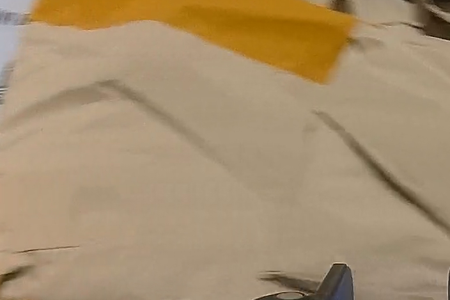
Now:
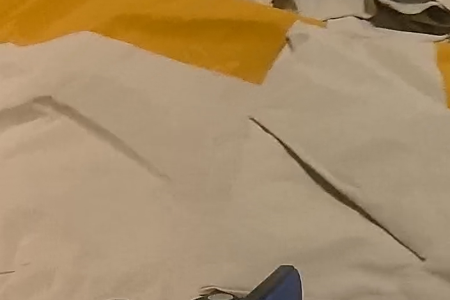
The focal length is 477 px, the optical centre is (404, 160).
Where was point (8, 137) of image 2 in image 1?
[71, 117]
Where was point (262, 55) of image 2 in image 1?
[324, 55]
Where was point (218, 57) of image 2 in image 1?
[282, 54]
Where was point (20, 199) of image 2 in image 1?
[84, 177]
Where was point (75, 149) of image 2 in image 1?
[141, 133]
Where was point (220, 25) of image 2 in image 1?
[284, 24]
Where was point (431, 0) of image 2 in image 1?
out of view
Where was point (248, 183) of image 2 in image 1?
[310, 176]
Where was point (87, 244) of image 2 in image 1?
[152, 225]
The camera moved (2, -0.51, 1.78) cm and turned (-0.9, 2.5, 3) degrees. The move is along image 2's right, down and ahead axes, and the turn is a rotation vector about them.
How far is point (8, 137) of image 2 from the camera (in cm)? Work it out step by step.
Match in image 1: (71, 117)
Lens distortion: too large to triangulate
Depth by eye ~ 20.3 cm
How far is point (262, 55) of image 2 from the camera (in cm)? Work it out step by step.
Match in image 1: (324, 55)
Lens distortion: too large to triangulate
Depth by eye ~ 30.0 cm
